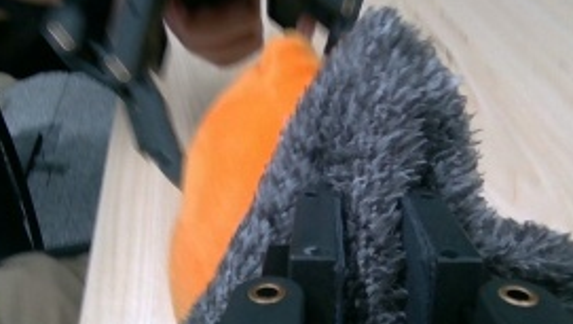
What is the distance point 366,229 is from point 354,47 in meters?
0.039

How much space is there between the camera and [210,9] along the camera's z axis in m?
0.217

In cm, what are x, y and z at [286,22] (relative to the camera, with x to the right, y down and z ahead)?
(0.0, -5.9, 19.8)

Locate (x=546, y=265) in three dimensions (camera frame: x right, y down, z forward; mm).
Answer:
(53, 21, 88)

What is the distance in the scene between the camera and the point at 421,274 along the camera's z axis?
74mm

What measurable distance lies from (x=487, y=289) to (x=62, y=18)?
16.4 cm

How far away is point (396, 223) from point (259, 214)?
1.13 inches

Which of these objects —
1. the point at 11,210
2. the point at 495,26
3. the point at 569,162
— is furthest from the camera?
the point at 11,210

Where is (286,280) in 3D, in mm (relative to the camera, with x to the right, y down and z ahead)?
(0, 18, 69)

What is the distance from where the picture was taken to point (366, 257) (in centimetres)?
8.8

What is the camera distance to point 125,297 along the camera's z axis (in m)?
0.231

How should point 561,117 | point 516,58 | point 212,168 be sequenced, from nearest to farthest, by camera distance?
point 212,168
point 561,117
point 516,58

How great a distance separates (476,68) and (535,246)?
0.969ft

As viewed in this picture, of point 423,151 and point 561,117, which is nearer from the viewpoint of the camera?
point 423,151

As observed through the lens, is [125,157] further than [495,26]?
No

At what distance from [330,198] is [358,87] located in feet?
0.079

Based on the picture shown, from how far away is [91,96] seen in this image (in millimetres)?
1627

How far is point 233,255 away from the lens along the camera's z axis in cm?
9.8

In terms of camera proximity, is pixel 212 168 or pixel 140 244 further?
pixel 140 244

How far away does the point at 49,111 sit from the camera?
1.580m

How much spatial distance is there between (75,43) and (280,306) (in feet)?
0.458

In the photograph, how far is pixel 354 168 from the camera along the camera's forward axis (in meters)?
0.094

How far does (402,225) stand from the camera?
0.294 ft
